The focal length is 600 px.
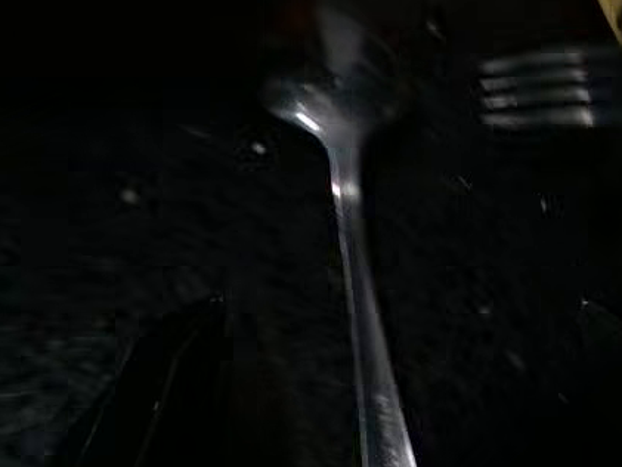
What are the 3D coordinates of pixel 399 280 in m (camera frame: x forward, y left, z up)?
(0.122, -0.018, -0.009)

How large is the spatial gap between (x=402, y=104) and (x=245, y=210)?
4.7cm

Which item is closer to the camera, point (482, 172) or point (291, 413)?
point (291, 413)

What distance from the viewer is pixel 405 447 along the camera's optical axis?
0.10 meters

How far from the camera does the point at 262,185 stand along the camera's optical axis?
13.1 centimetres

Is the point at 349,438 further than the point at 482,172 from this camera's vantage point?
No

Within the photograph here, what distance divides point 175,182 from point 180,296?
26mm

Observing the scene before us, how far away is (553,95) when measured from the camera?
0.450 ft

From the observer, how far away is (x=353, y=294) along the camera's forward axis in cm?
12.0

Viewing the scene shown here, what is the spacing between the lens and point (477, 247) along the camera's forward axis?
0.13 meters

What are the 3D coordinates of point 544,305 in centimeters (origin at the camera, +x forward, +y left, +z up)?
(12.1, -4.9, -1.5)

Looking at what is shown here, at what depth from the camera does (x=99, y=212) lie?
0.415ft

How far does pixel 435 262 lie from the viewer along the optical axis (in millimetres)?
124

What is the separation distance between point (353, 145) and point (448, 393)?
2.31 inches

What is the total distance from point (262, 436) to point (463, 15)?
4.90 inches

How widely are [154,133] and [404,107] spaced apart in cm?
5.8

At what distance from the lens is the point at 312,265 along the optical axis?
12.2cm

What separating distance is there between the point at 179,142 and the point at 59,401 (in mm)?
59

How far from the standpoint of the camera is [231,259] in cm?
12.3

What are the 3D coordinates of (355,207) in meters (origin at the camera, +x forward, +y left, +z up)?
(0.129, -0.010, 0.006)
